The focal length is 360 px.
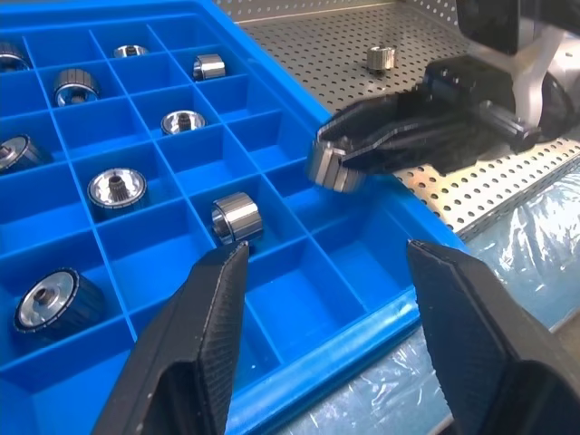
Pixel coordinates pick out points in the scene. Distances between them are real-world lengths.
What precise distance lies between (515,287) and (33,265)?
29.7 cm

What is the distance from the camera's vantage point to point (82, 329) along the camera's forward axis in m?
0.174

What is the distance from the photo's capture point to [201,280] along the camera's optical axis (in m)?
0.076

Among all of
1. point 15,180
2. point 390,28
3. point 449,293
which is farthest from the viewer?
point 390,28

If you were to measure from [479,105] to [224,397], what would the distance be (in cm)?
18.4

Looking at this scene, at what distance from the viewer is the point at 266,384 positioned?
136 mm

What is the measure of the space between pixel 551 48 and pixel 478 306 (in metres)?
0.173

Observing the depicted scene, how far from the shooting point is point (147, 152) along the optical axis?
0.786ft

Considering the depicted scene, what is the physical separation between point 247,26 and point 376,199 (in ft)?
1.202

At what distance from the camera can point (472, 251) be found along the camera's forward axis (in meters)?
0.260

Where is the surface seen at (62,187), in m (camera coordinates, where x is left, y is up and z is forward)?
(0.144, 0.020, 0.221)

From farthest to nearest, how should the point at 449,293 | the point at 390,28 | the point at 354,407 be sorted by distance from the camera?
the point at 390,28 → the point at 354,407 → the point at 449,293

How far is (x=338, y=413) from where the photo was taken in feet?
0.573

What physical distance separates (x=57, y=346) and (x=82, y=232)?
0.061m

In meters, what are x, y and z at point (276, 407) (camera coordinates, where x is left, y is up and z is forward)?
(0.005, -0.071, 0.132)

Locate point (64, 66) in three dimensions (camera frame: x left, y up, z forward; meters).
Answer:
(0.178, 0.121, 0.277)

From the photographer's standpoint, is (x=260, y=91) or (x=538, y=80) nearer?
(x=538, y=80)

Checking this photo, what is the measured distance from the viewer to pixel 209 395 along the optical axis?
0.213ft

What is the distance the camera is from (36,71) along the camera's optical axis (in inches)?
10.48

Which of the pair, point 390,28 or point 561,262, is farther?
point 390,28

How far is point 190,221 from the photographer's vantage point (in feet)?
0.706

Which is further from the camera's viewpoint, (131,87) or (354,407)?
(131,87)

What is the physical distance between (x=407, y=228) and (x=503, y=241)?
11.6 cm
